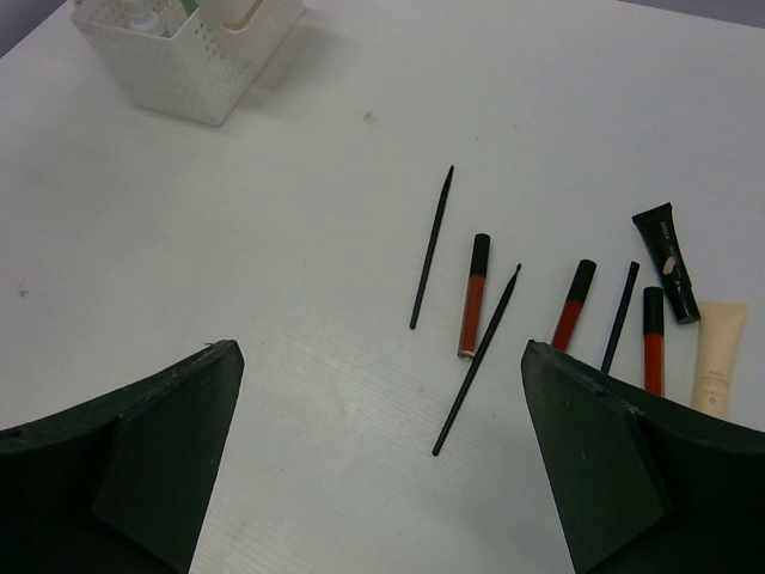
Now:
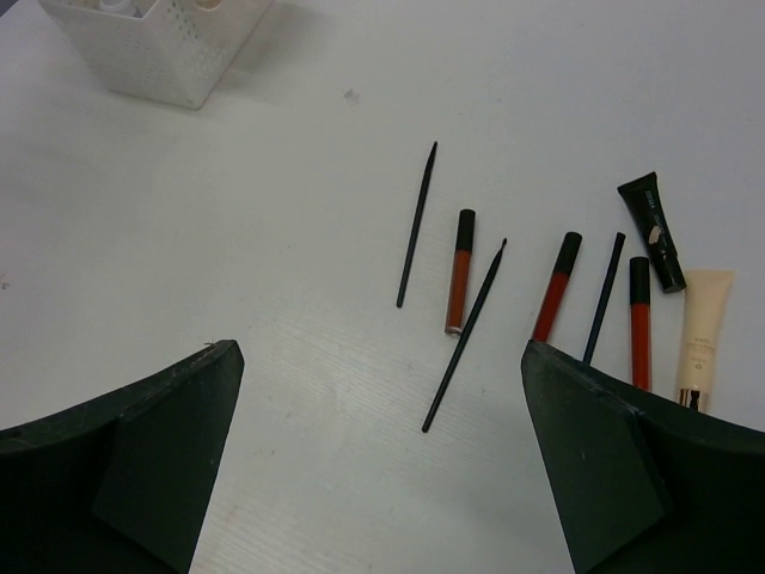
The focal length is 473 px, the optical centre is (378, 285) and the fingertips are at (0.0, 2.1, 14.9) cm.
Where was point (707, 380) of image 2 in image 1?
[720, 414]
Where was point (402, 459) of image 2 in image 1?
[411, 482]
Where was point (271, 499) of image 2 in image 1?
[279, 517]
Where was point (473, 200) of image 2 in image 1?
[489, 224]
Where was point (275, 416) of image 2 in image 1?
[286, 434]
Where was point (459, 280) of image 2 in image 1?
[473, 304]
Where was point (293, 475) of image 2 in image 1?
[302, 494]
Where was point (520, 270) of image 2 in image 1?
[534, 296]
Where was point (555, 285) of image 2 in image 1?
[568, 312]
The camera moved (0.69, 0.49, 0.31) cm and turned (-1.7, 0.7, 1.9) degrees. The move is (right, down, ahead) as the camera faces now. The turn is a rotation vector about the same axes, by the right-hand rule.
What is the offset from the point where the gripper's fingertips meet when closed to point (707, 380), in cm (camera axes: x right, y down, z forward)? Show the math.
Same point in image 1: (720, 414)
Lens distortion: small
Without the rotation = (720, 414) rotated by (1.7, -0.7, -1.9) degrees = (713, 387)
Disparity in y = 387 - 380 = 7 px, too small to triangulate
Depth by eye ≈ 30.0 cm
Right of the camera ≈ 21.2 cm
Down from the camera ≈ 6.2 cm
Offset = (right, down, depth) - fingertips = (21.2, 6.2, 30.0) - (0.0, 2.1, 14.9) = (21.2, 4.1, 15.1) cm
Between the fingers? no
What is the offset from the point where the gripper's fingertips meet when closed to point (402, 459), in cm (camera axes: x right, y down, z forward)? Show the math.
Same point in image 1: (411, 482)
Lens distortion: small
Without the rotation = (411, 482) rotated by (1.7, -0.7, -1.9) degrees = (411, 464)
Disparity in x = 411 - 402 = 9 px, too small to triangulate
Depth by eye ≈ 31.2 cm
Right of the camera = (x - centre x) * depth / focal length = (402 - 378) * 31.2 / 473 = 1.6 cm
Down from the camera = (y - centre y) * depth / focal length = (459 - 285) * 31.2 / 473 = 11.5 cm
Offset = (right, down, depth) - fingertips = (1.6, 11.5, 31.2) - (0.0, 2.1, 14.9) = (1.6, 9.4, 16.3) cm
Between the fingers? no
